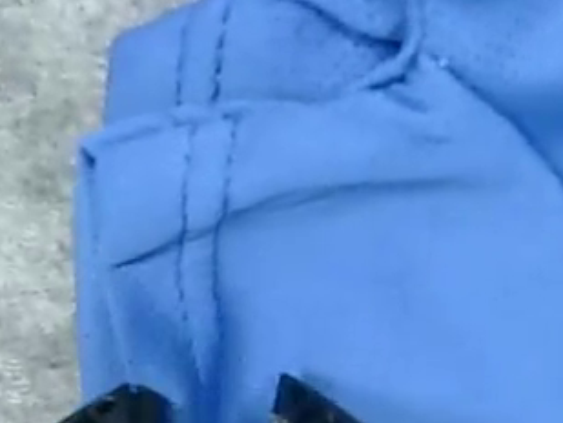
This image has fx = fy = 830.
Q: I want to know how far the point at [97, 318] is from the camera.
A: 12.3 cm
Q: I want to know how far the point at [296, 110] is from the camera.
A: 11.6 cm
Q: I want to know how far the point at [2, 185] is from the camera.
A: 12.4 cm
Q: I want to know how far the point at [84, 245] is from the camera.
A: 12.1 cm
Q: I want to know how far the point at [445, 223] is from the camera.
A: 12.4 cm
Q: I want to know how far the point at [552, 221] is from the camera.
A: 12.4 cm
